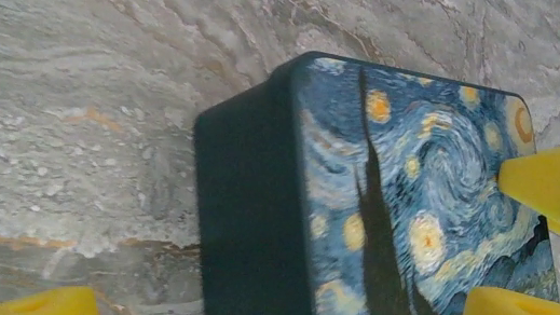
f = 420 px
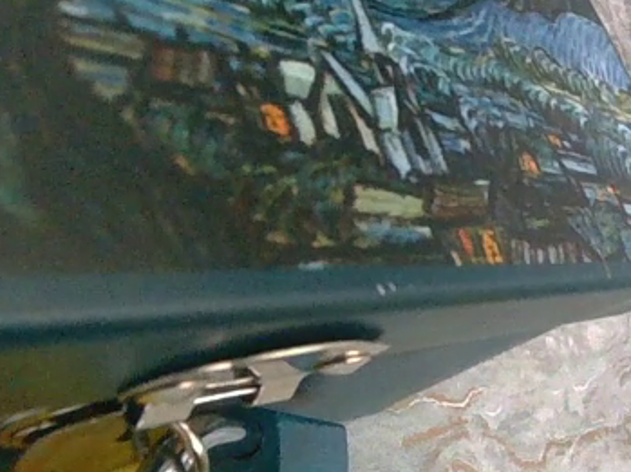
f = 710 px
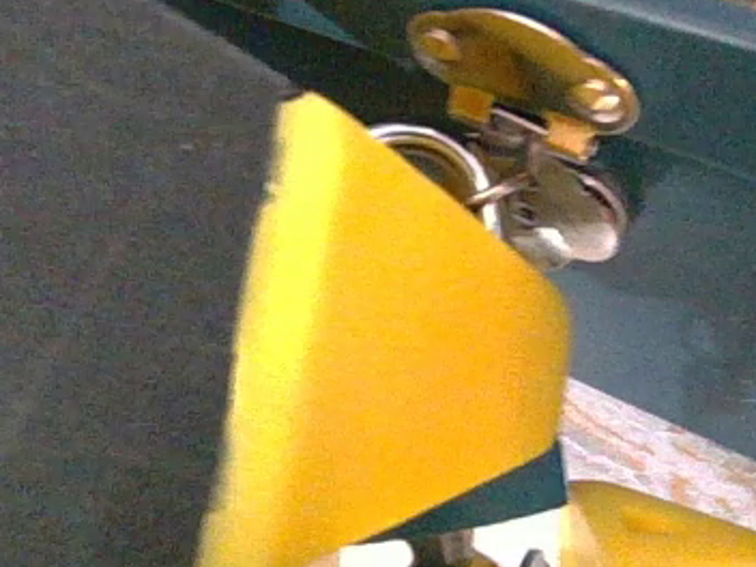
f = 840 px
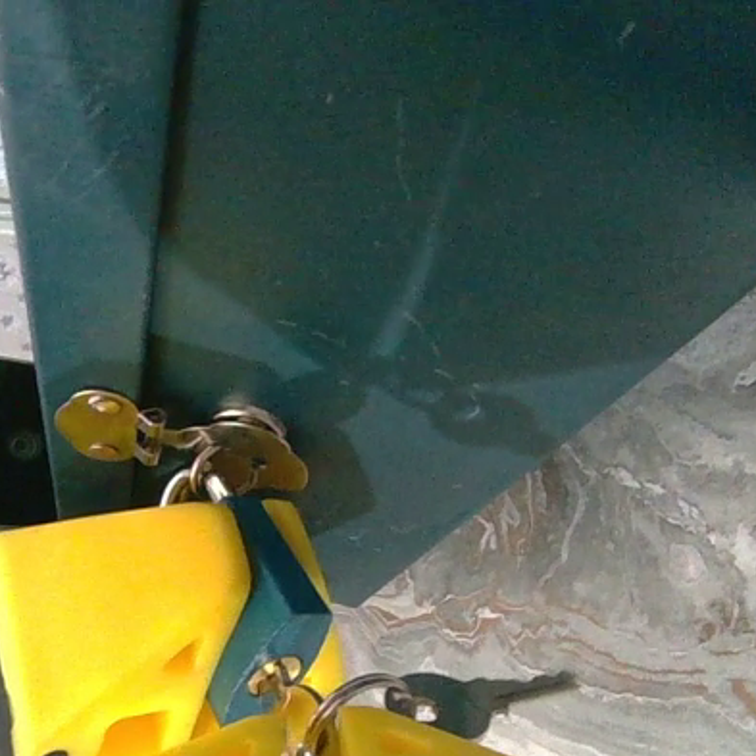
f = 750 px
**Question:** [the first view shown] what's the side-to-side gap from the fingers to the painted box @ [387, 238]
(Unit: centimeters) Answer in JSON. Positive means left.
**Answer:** {"left_cm": -3.9}

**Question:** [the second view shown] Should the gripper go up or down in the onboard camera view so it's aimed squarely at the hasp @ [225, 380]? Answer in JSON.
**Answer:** {"estimate": "up"}

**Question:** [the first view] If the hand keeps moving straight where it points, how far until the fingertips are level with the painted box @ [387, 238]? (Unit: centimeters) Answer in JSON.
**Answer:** {"estimate_cm": 5.0}

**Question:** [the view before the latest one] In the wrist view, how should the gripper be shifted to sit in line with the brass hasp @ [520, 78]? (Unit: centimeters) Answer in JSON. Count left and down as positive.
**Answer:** {"left_cm": -0.7, "down_cm": -4.7}

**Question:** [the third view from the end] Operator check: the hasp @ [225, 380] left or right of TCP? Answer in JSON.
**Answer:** {"estimate": "left"}

